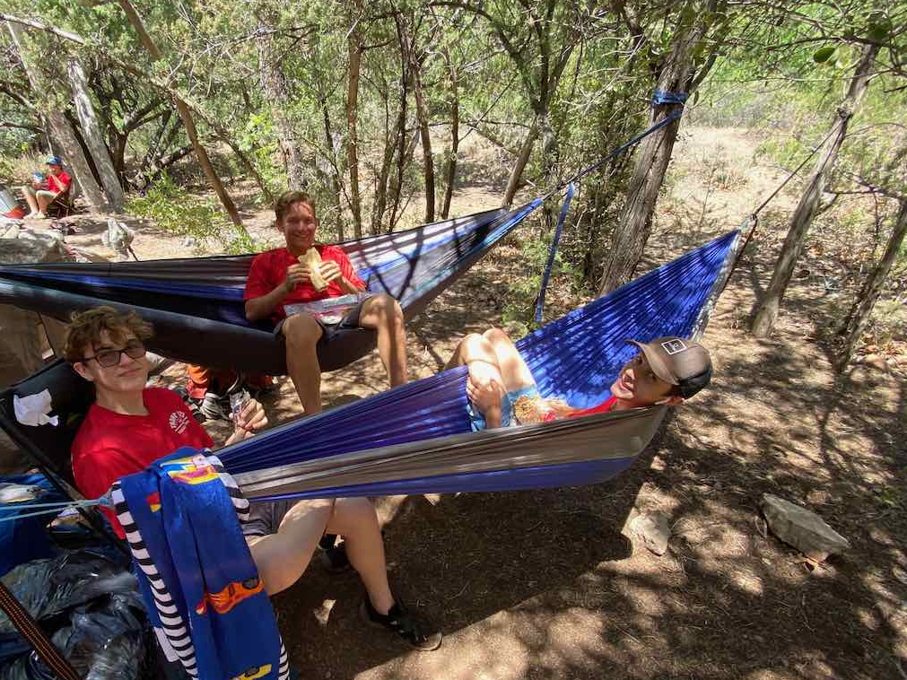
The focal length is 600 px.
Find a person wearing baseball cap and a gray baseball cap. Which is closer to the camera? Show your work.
Person wearing baseball cap: at (525, 402), depth ≈ 197.1 cm
Gray baseball cap: at (679, 362), depth ≈ 160.6 cm
Depths: 160.6 < 197.1
Closer: gray baseball cap
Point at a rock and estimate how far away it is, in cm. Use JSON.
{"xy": [802, 527], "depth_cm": 182.3}
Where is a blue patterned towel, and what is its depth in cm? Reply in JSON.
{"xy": [209, 600], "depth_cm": 117.4}
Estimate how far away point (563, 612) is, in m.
1.715
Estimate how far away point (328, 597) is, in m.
1.773
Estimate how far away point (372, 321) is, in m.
2.213
